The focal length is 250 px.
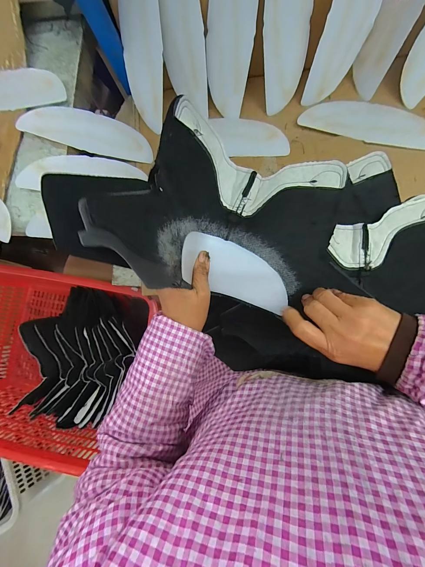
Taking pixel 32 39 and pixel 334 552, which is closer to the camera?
pixel 334 552

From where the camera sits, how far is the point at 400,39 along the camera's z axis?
359 millimetres

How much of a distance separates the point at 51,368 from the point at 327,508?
0.673 metres

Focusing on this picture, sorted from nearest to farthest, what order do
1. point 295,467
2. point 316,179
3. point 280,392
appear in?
point 295,467 → point 280,392 → point 316,179

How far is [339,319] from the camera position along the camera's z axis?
260 mm

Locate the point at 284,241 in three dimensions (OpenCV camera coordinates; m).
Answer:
(0.094, -0.054, 0.328)

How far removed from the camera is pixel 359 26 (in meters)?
0.369

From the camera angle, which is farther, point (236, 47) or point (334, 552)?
point (236, 47)

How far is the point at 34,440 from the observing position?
0.826m

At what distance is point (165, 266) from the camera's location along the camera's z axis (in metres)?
0.256

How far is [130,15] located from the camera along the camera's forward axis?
1.214 feet

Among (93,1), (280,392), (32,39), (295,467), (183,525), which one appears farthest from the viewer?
(32,39)

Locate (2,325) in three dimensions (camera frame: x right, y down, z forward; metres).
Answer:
(-0.659, 0.130, 0.786)

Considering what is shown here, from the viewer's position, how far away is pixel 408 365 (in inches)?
9.36

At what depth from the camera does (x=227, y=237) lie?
1.111 feet

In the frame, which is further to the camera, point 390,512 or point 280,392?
point 280,392

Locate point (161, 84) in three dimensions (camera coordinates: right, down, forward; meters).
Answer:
(-0.085, -0.330, 0.415)

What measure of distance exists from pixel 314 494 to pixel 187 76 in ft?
1.838

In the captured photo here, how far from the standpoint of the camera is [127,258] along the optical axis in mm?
211

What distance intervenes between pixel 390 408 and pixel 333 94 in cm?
49.0

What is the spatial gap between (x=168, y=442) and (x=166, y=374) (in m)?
0.086

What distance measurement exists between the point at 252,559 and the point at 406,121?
1.906ft

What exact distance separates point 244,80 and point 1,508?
1.273 meters
